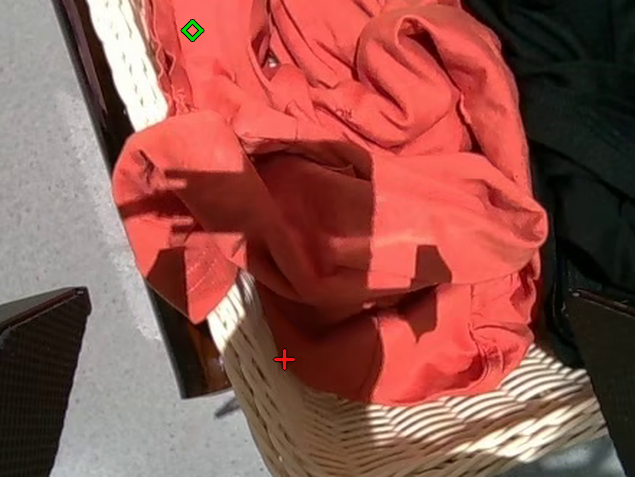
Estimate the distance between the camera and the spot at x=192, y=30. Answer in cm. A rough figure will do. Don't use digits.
Twenty-four centimetres
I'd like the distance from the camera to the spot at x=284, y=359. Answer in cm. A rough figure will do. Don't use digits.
Twenty-five centimetres
